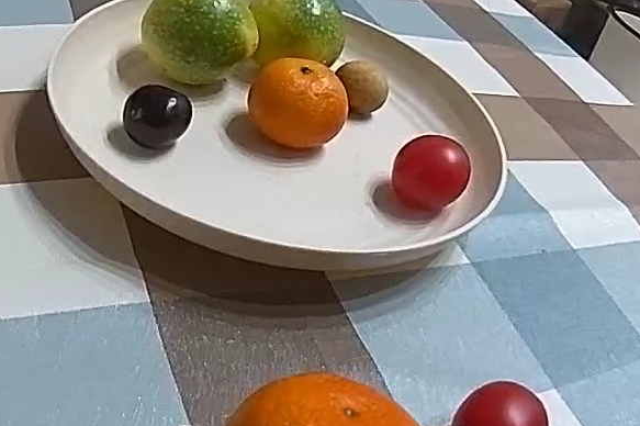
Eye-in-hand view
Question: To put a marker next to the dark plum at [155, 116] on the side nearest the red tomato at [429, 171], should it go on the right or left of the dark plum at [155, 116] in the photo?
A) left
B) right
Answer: B

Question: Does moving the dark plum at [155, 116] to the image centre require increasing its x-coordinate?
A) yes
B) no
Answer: A

